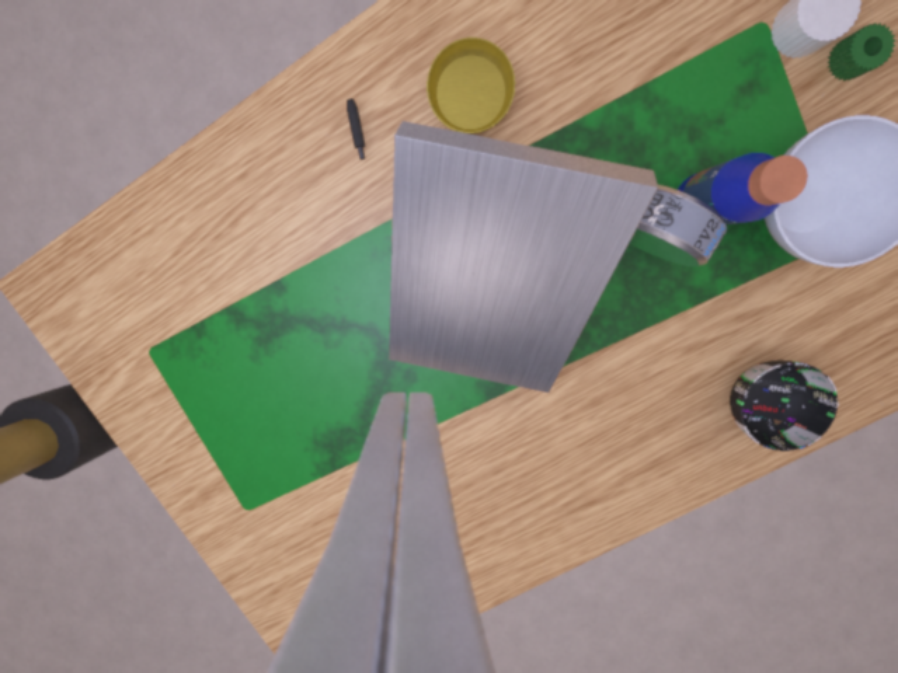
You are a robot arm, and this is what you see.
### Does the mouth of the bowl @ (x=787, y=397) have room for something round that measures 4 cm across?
Yes.

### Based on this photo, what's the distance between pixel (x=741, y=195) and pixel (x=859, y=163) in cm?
15 cm.

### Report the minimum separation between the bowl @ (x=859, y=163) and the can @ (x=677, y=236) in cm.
4 cm.

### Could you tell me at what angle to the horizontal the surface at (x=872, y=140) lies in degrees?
66 degrees.

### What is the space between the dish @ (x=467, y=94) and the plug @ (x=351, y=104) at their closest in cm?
6 cm.

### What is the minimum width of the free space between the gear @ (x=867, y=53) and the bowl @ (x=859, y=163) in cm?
5 cm.

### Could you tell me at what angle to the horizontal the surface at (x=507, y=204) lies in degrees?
39 degrees.

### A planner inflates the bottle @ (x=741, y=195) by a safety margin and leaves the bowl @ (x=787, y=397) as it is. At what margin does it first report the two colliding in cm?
13 cm.

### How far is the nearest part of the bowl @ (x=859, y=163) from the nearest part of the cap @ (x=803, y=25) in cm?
6 cm.

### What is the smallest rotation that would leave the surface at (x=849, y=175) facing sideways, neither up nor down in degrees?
47 degrees.

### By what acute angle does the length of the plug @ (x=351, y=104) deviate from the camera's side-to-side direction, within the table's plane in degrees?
80 degrees.

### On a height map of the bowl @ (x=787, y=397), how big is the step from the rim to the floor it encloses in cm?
4 cm.

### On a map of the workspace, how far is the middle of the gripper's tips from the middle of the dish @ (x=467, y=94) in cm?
18 cm.

